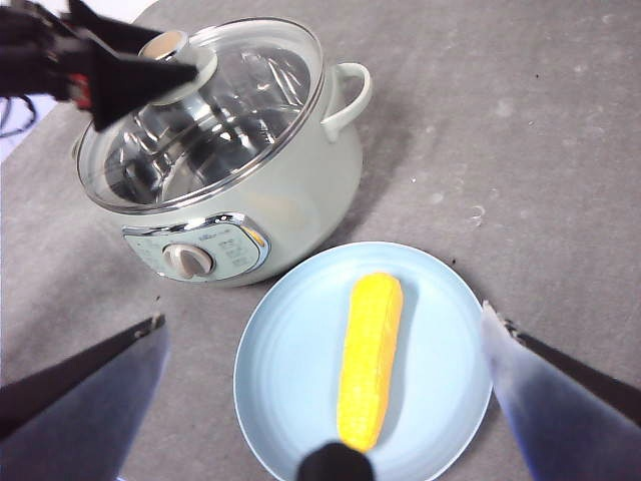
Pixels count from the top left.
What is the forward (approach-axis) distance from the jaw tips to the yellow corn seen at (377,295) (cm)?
19.1 cm.

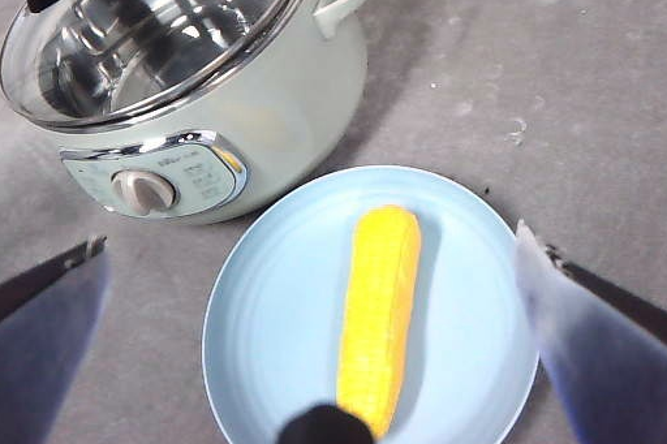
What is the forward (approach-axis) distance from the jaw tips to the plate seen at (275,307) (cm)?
20.1 cm.

